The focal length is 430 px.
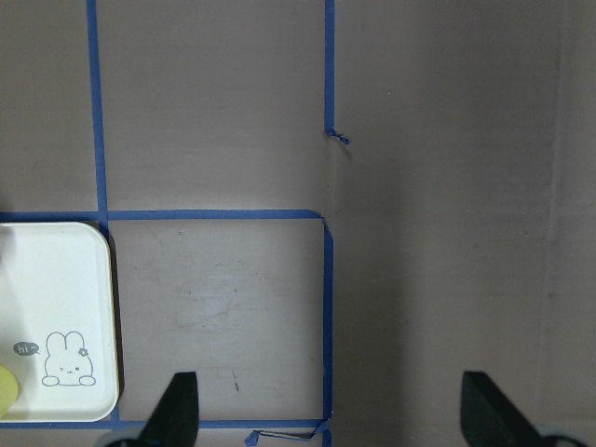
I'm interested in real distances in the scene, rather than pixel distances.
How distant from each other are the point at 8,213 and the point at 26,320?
117 mm

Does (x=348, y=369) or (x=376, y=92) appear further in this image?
(x=348, y=369)

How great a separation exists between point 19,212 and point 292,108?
0.307 meters

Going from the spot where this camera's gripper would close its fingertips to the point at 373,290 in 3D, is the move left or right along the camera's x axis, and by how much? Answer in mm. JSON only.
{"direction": "right", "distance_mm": 66}

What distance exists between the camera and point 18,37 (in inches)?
16.85

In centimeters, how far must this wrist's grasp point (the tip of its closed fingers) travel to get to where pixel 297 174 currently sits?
30.9

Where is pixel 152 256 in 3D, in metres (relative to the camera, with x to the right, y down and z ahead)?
(-0.159, 0.036, 0.458)

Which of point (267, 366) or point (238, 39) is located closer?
point (238, 39)

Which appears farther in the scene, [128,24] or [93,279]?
[93,279]

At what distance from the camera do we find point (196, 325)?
468mm

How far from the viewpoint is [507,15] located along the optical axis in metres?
0.432

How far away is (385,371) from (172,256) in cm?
26.4

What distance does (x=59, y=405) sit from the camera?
0.477 metres

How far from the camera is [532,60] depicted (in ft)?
1.437

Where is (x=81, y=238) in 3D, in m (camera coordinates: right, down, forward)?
(-0.232, 0.017, 0.453)

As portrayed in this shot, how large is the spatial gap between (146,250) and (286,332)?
0.174m

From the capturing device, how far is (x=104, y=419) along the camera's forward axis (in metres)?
0.480

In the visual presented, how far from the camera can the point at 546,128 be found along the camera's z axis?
44.7 centimetres

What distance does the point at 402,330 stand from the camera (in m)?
0.472

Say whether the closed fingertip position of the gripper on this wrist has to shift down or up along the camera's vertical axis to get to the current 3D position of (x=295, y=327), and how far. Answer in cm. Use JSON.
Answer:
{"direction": "down", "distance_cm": 5.5}

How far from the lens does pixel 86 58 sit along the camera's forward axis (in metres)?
0.431

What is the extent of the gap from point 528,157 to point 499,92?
75 millimetres

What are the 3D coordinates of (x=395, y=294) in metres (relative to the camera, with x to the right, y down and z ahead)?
(0.101, 0.078, 0.467)

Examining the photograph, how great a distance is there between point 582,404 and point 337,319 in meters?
0.297

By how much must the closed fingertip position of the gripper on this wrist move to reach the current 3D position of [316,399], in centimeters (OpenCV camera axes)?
(0.4, 13.9, 32.0)
